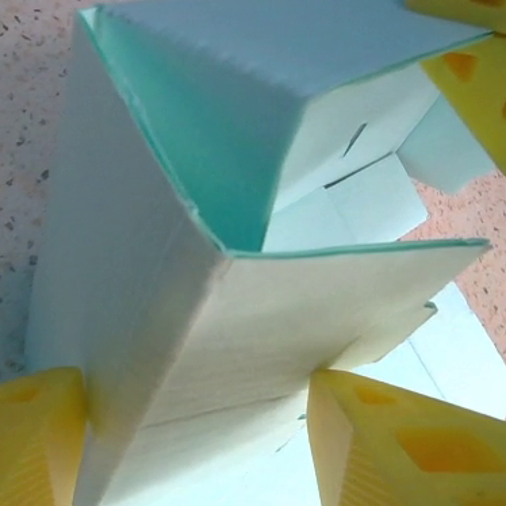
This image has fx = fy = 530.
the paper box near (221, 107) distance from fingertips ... 54 millimetres
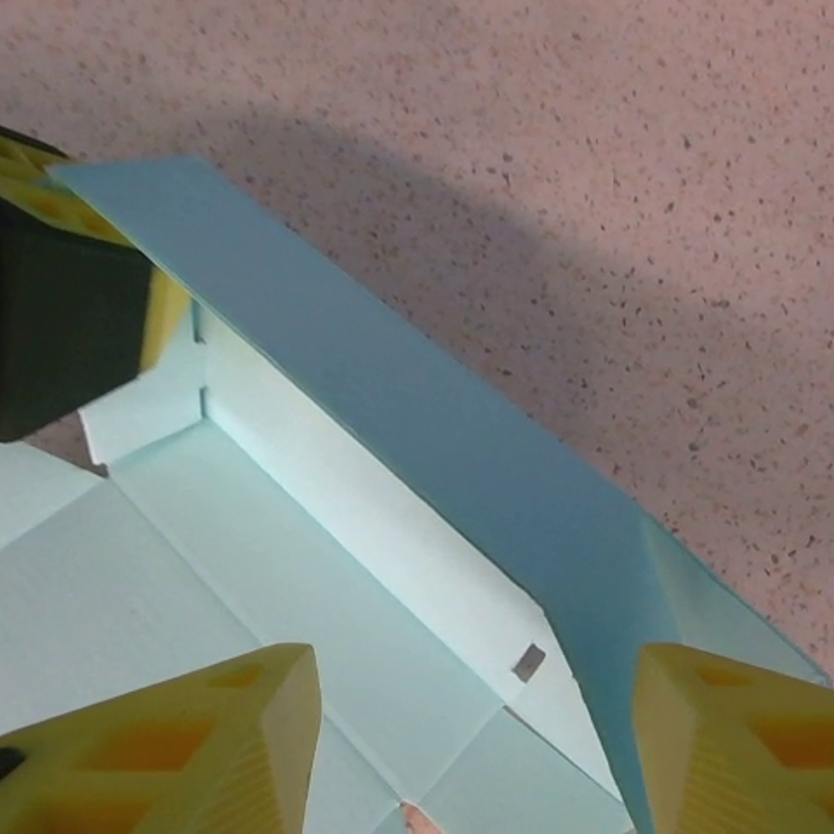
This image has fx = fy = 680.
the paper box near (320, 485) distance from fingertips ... 134 millimetres
